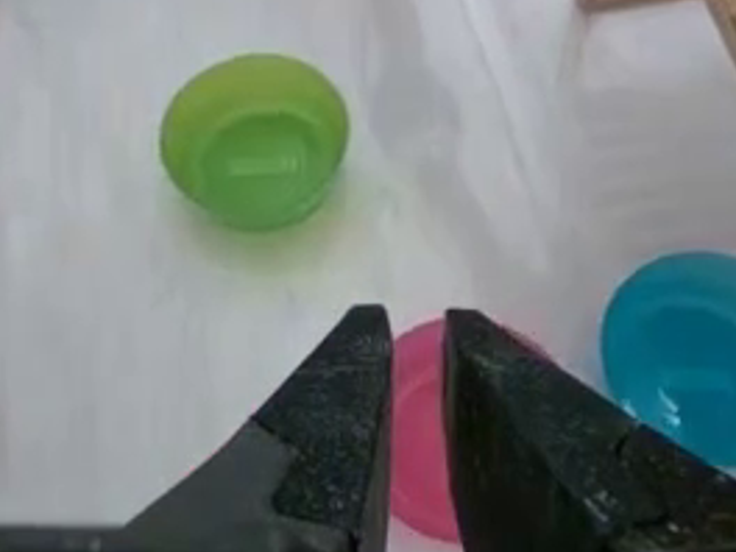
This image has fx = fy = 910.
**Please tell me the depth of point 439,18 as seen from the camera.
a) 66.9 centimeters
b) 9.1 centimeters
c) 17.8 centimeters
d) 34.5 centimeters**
a

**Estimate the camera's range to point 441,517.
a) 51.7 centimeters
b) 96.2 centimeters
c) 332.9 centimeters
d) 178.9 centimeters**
a

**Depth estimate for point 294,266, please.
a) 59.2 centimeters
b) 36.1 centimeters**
a

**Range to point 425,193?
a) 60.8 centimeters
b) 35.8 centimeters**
a

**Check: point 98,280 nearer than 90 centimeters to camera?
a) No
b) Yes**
b

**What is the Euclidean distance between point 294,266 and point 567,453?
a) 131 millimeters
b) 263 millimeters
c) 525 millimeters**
c

